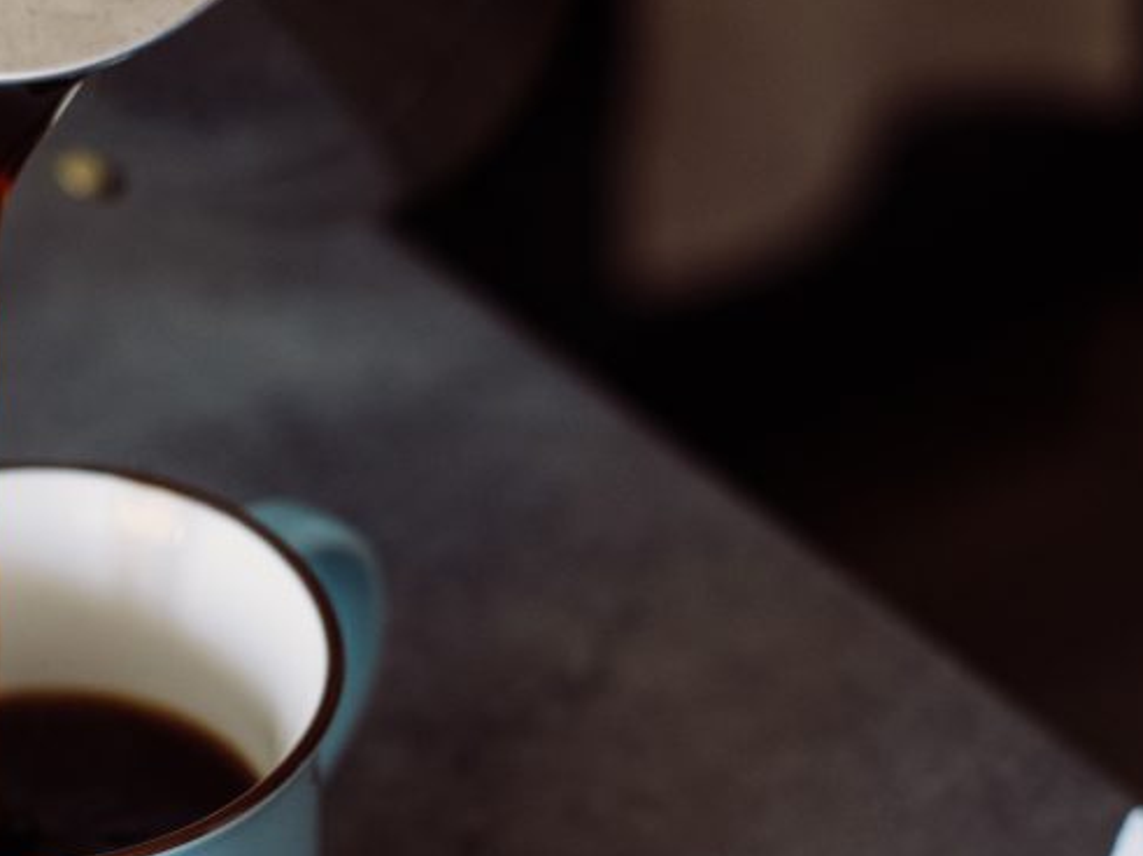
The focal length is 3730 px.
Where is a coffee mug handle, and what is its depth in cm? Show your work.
Position in the image: (345, 596)
Opposite edges: (317, 510), (334, 771)
Size in pixels = sqrt((334 - 317)**2 + (771 - 510)**2) = 262 px
Actual size ~ 3.8 cm
Depth = focal length * actual size / size in pixels = 3730 * 3.8 / 262 = 54.1 cm
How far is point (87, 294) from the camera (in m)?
0.719
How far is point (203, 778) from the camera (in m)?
0.534
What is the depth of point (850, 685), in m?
0.609
